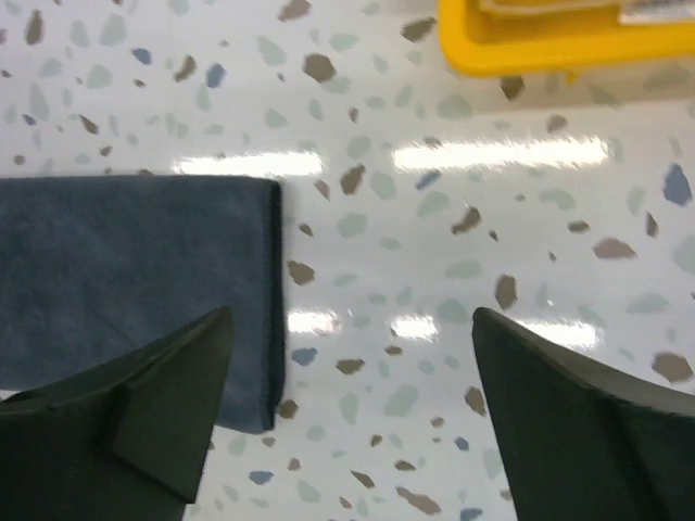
The horizontal offset in the image from the tool tip to the towel at (114, 261) is 177mm to the left.
The horizontal offset in the image from the tool tip to the yellow tray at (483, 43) is 58mm to the right.
Along the camera's viewing axis, the yellow tray is 188mm out.
